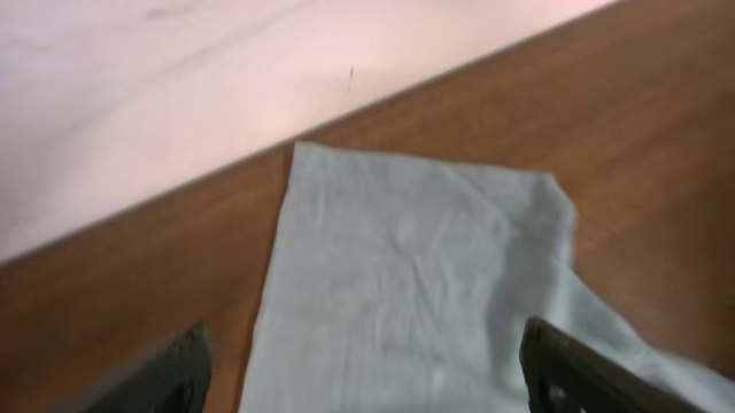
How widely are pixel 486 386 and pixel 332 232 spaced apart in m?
0.11

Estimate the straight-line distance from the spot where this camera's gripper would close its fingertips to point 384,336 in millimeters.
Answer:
105

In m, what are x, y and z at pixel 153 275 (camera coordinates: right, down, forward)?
(-0.121, 0.039, 0.208)

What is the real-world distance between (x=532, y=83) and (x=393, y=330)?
0.19m

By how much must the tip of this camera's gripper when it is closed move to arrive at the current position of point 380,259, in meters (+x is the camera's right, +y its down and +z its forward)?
(0.007, -0.004, 0.115)

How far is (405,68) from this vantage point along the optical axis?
24.3 cm

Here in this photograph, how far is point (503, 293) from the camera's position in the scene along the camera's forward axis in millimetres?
202

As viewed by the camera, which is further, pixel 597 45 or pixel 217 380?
pixel 597 45

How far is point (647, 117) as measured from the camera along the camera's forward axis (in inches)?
9.66

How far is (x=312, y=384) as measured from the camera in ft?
0.61

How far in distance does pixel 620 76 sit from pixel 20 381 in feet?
1.32

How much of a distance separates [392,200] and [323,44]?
0.317 ft

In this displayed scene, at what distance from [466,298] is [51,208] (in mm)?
230

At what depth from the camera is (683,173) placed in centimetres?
22.9

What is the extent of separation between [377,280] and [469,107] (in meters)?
0.13

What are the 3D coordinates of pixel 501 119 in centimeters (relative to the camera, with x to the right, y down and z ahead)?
(8.7, -5.8, 24.6)

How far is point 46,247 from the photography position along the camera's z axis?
216 mm

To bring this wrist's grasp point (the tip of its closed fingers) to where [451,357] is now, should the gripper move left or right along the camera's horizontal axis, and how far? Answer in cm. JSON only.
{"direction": "right", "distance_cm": 4.3}

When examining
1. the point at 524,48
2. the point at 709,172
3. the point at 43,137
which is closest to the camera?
the point at 43,137

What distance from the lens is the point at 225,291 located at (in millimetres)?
204

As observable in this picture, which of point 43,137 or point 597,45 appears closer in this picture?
point 43,137

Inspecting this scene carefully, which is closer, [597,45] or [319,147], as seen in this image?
[319,147]

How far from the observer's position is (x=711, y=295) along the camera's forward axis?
200 millimetres

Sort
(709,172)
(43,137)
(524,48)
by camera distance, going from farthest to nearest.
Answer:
(524,48) > (709,172) > (43,137)

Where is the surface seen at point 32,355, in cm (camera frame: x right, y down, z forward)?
(-17.5, 7.7, 19.3)

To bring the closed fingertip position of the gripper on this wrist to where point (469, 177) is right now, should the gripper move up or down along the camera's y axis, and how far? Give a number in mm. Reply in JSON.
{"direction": "up", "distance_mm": 52}

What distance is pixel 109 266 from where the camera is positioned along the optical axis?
0.21m
